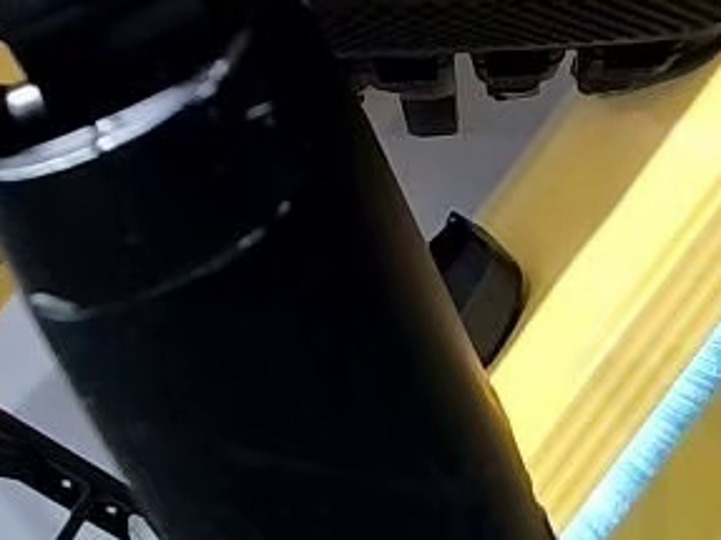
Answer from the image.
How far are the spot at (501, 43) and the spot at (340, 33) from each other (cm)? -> 1.6 cm
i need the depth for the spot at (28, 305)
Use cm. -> 6.4 cm
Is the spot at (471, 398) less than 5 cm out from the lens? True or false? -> False
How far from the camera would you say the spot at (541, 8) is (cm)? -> 6.6 cm
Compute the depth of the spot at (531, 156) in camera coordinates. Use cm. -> 71.7 cm
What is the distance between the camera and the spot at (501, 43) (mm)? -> 73 mm
